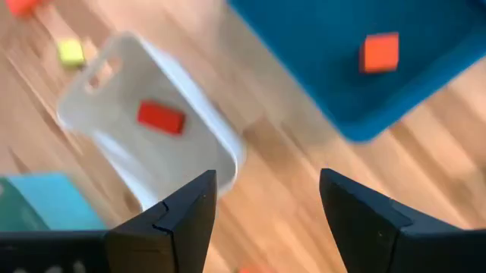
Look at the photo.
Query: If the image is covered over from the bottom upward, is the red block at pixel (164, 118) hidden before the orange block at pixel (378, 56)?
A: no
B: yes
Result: B
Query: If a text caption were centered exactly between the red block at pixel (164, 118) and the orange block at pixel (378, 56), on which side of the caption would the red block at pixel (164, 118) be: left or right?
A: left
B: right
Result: A
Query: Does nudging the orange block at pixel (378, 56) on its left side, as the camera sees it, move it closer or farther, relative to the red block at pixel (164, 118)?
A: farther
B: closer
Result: A
